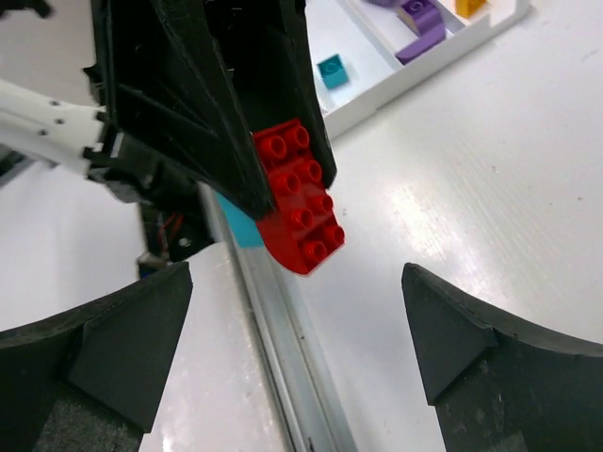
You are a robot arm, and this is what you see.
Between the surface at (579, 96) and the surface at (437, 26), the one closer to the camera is the surface at (579, 96).
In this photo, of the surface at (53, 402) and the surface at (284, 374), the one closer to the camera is the surface at (53, 402).
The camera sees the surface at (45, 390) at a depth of 2.7 inches.
